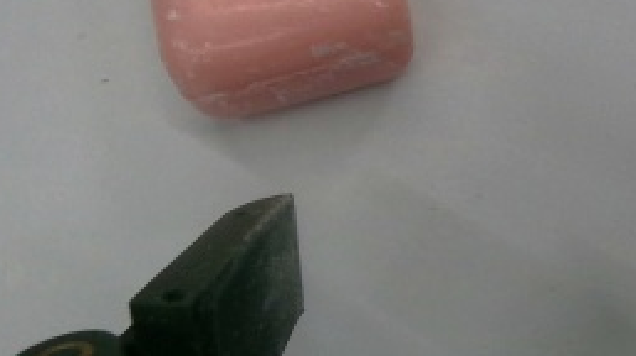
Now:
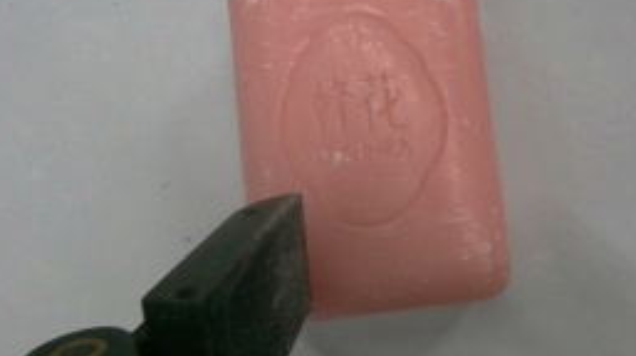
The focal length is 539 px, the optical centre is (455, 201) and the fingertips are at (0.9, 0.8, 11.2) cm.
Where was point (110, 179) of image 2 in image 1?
[28, 37]
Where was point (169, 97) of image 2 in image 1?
out of view
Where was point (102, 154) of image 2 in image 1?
[21, 17]
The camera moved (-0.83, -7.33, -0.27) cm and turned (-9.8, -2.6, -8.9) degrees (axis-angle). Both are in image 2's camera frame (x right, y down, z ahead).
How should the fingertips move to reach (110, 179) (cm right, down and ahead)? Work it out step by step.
Same point in image 1: (28, 37)
Lens distortion: small
Corrected for the turn = (28, 37) rotated by (9.8, 2.6, 8.9) degrees = (73, -130)
Shift in y = -130 − 179 = -309 px
Pixels from centre = -130 − 201 = -331 px
Depth = (focal length × move down − pixels from centre × move ahead) / shift = (539 × (-7.33) − (-331) × (-0.27)) / (-309) = (-3950.87 − 89.37) / (-309) = -4040.24 / (-309) = 13.1 cm
Right of the camera = (x − centre x) × depth / focal length = (110 − 455) × 13.1 / 539 = -8.4 cm
Down from the camera = (y − centre y) × depth / focal length = (179 − 201) × 13.1 / 539 = -0.5 cm
Offset = (right, down, depth) − fingertips = (-8.4, -0.5, 13.1) − (0.9, 0.8, 11.2) = (-9.3, -1.3, 1.9) cm
If I closed now, would that point be between the fingertips? no
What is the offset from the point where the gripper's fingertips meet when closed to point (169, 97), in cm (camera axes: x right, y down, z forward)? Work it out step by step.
Same point in image 1: out of view, so can't triangulate
Estimated depth ≈ 13.2 cm
Right of the camera = (x − centre x) × depth / focal length = (169 − 455) × 13.2 / 539 = -7.0 cm
Down from the camera = (y − centre y) × depth / focal length = (97 − 201) × 13.2 / 539 = -2.5 cm
Offset = (right, down, depth) − fingertips = (-7.0, -2.5, 13.2) − (0.9, 0.8, 11.2) = (-7.9, -3.3, 2.0) cm
If I closed now, would that point be between the fingertips? no
